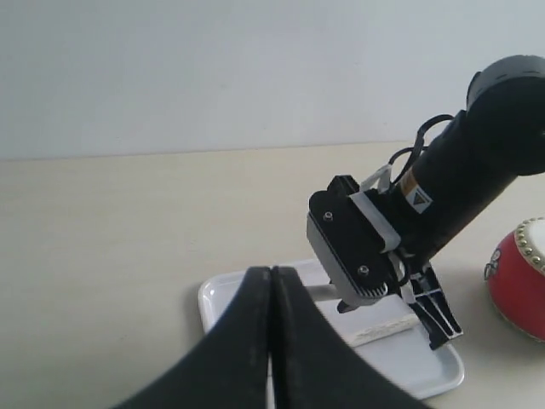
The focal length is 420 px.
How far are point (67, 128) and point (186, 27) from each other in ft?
0.804

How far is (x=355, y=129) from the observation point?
803 millimetres

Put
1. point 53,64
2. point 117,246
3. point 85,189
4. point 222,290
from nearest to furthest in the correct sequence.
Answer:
point 222,290
point 117,246
point 53,64
point 85,189

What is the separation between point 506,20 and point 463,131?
23.13 inches

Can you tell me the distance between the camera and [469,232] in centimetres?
64.5

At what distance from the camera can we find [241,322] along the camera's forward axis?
85mm

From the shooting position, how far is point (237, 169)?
28.22 inches

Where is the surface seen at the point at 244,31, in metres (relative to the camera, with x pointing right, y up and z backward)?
(-0.038, 0.229, -0.623)

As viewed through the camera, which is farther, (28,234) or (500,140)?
(28,234)

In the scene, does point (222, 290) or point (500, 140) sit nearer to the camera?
point (500, 140)

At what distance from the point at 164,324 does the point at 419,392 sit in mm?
274

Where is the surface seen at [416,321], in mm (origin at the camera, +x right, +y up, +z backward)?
(172, -160, -497)

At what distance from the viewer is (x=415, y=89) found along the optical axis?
0.776 meters

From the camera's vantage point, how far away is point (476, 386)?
1.444ft

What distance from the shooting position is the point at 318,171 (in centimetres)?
73.7

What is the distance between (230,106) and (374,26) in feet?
0.863

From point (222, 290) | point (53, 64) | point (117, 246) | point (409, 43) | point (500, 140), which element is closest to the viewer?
point (500, 140)

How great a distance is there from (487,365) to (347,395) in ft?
1.599

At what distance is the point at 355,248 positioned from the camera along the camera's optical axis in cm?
30.7

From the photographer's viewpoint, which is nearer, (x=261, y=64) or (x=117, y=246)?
(x=117, y=246)

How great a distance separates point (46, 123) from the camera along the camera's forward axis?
643mm

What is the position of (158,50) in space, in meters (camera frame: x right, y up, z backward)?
(-0.162, 0.196, -0.612)

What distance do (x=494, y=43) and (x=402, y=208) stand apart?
0.593m
